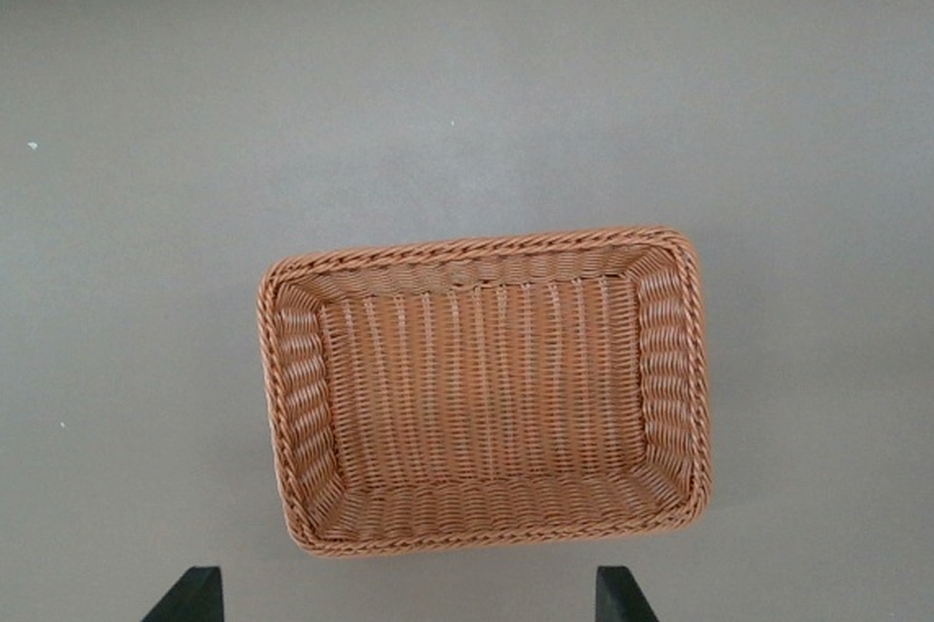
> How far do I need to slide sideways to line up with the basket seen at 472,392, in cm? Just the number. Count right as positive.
+2.9
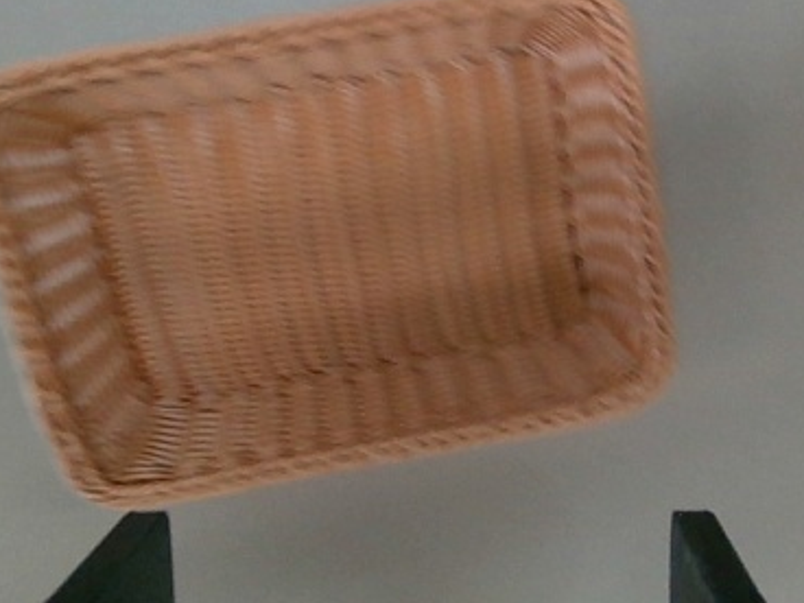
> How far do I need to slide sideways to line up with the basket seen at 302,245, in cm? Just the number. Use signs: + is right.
-9.3
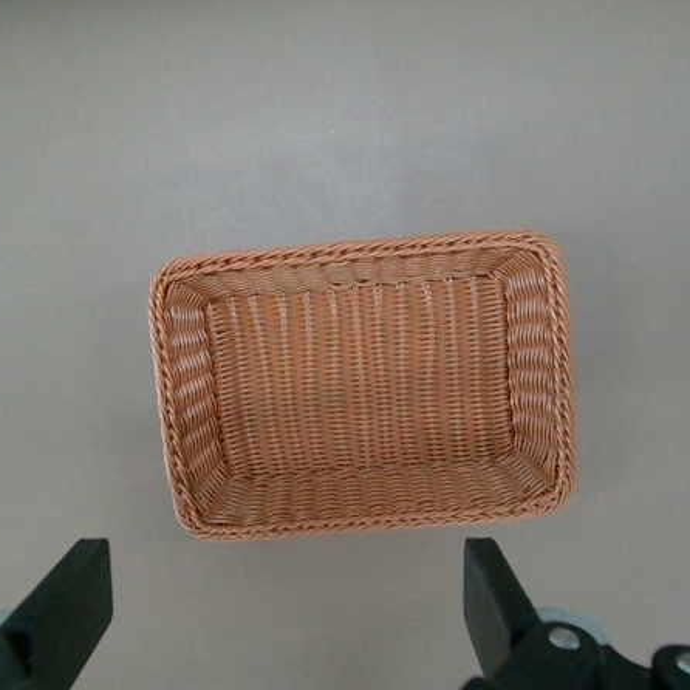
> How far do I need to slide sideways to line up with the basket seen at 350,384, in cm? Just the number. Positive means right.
+3.2
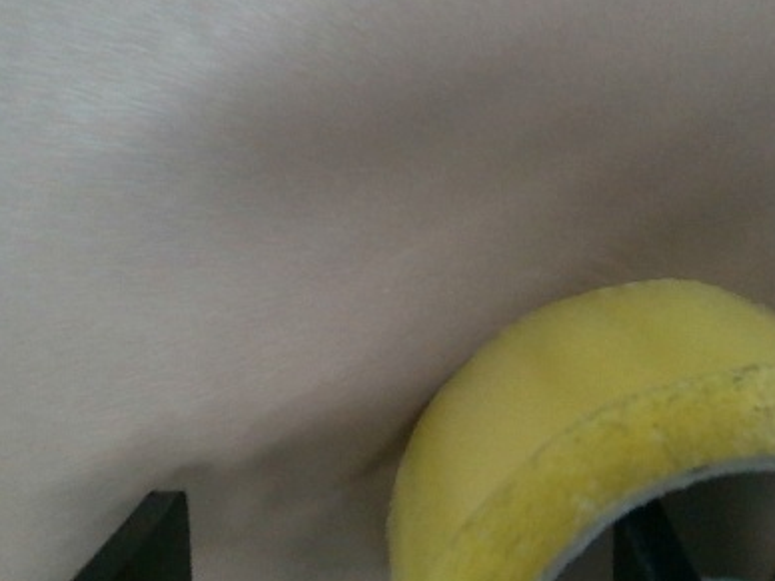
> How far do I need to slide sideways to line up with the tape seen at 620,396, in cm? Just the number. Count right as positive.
+3.6
